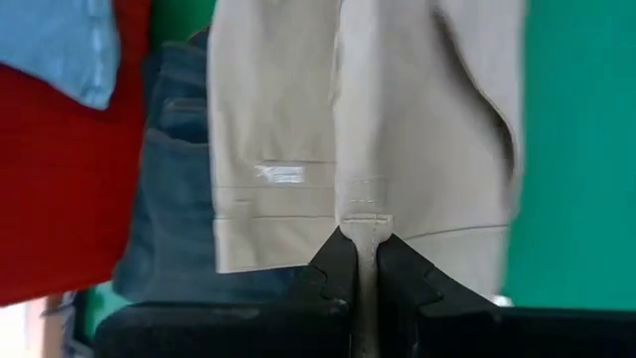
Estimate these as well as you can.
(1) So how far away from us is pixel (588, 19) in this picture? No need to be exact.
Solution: Estimated at 25 cm.
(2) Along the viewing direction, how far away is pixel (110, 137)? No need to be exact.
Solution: I'd say 40 cm.
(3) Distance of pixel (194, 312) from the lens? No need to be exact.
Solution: 4 cm from the camera.
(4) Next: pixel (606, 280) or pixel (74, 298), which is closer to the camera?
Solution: Pixel (606, 280) is closer.
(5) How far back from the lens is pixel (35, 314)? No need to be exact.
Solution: Its depth is about 53 cm.
